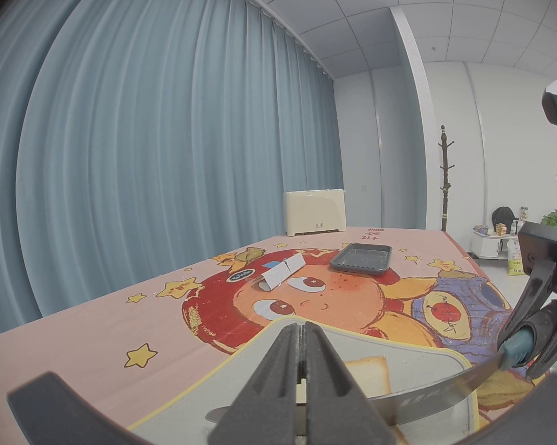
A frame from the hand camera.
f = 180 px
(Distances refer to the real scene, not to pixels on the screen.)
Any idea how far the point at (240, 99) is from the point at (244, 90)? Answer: 0.091 metres
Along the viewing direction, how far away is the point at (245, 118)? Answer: 1.163 metres
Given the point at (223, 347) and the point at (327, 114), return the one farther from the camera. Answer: The point at (327, 114)
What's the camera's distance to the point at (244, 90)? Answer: 1.141 metres
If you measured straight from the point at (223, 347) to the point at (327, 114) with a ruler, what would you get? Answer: 2.810 metres
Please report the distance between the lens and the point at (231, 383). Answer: 0.111 metres
